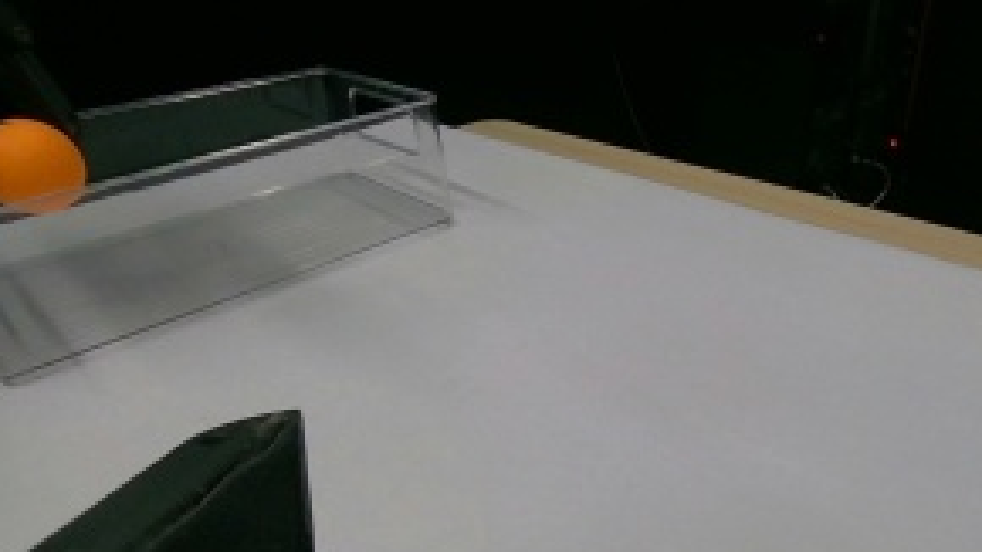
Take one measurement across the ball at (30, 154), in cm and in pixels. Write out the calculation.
Physical size ~ 3.9 cm
Endpoints: (30, 120), (30, 211)
Size in the image = 211 - 120 = 91 px
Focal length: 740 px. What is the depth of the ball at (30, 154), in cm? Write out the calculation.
Depth = focal length * physical size / size in the image = 740 * 3.9 / 91 = 31.7 cm
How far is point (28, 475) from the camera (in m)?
0.282
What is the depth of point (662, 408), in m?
0.297
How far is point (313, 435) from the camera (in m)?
0.293
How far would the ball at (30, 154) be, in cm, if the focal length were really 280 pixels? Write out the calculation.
Depth = focal length * physical size / size in the image = 280 * 3.9 / 91 = 12.0 cm
